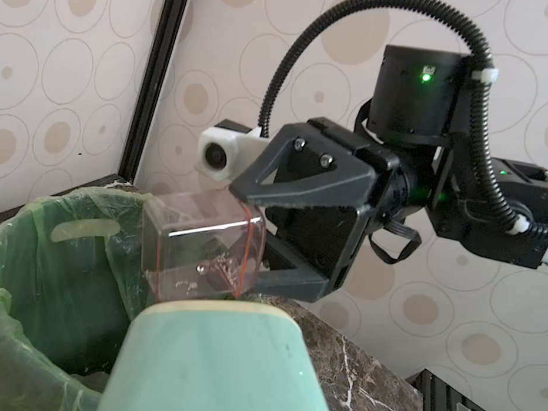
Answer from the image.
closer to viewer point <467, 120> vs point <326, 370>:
point <467, 120>
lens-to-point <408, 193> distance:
12.3 inches
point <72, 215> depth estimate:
12.0 inches
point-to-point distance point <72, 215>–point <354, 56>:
21.2 inches
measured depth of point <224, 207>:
8.0 inches
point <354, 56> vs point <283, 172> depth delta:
16.5 inches
